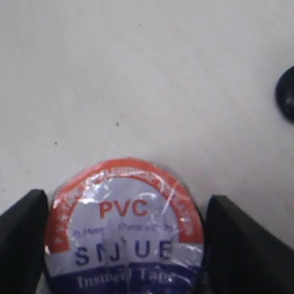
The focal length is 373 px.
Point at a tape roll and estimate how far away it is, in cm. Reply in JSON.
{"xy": [124, 240], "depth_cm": 10.4}
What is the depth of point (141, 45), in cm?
15.3
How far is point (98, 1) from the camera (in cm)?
15.8
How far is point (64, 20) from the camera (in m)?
0.155
